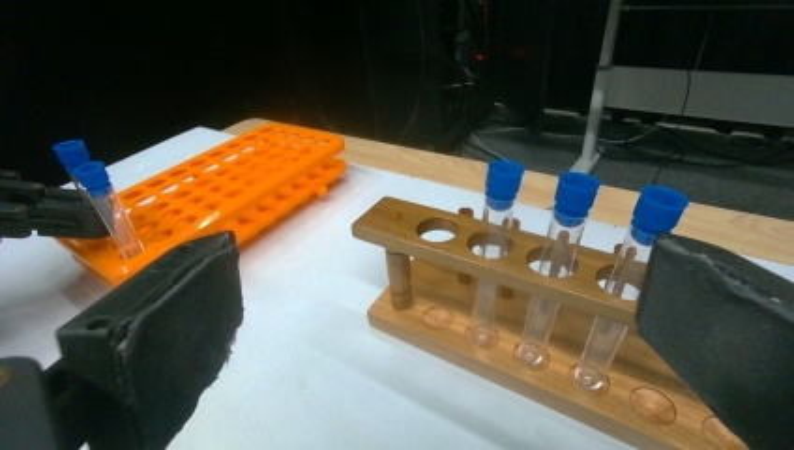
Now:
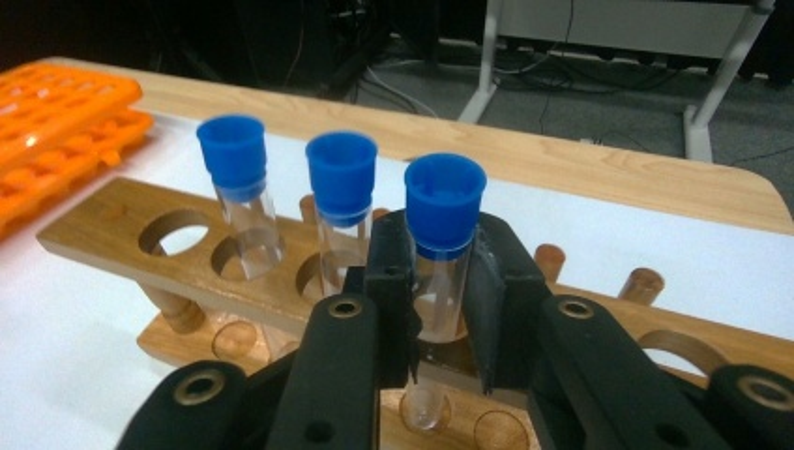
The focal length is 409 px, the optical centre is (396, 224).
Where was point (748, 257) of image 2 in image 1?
out of view
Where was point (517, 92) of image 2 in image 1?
[622, 162]
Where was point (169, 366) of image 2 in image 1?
[385, 334]
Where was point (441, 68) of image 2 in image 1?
[543, 136]
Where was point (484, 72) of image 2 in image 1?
[588, 141]
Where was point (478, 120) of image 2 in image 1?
hidden
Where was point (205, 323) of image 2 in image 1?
[413, 305]
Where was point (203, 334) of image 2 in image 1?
[414, 312]
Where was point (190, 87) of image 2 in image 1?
[357, 143]
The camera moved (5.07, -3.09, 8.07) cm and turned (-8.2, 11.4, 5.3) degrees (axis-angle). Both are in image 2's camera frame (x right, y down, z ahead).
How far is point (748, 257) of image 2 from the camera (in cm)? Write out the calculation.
Match in image 1: out of view, so can't triangulate
Estimated depth ≈ 22.4 cm
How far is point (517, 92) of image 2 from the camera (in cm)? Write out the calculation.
Match in image 1: (622, 162)
Lens distortion: small
Without the rotation = (622, 162) rotated by (8.2, -11.4, -5.3) degrees = (522, 92)
Parallax in x = 522 - 517 = 5 px, too small to triangulate
Estimated depth ≈ 166.1 cm
